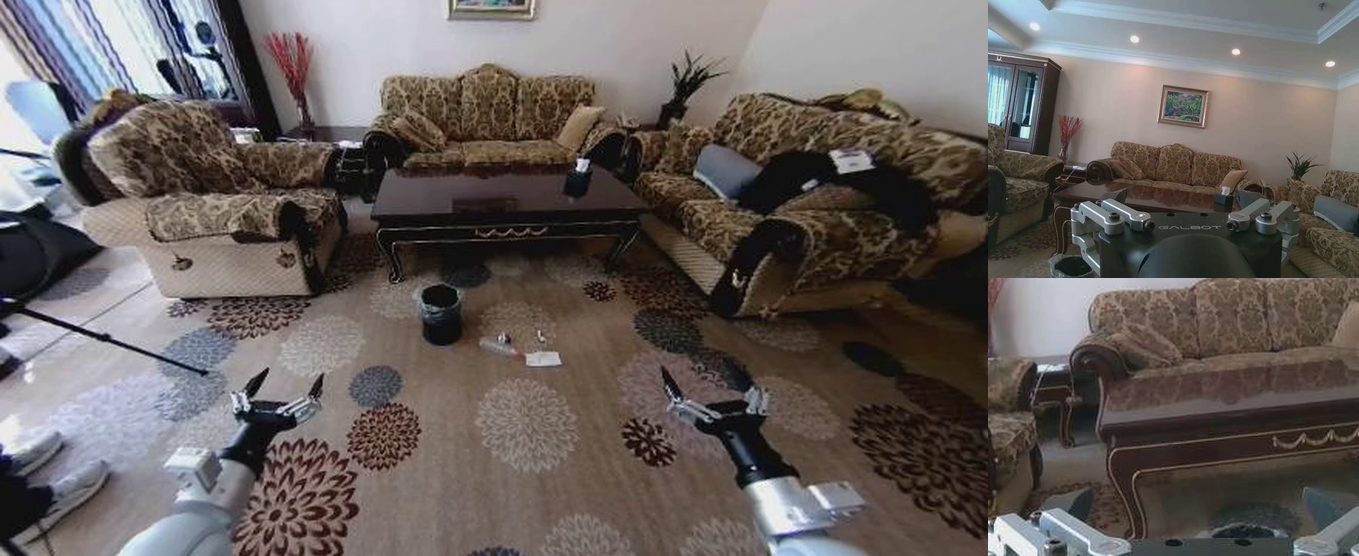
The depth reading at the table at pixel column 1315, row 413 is 5.7 ft.
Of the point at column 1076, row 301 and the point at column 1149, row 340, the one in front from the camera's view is the point at column 1149, row 340.
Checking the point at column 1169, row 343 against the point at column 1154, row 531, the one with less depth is the point at column 1154, row 531.
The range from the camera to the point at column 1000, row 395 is 7.1 ft.
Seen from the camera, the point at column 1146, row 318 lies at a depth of 11.0 ft.
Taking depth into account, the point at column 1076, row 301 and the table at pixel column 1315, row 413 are 7.9 ft apart.
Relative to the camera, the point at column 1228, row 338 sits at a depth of 11.2 ft.
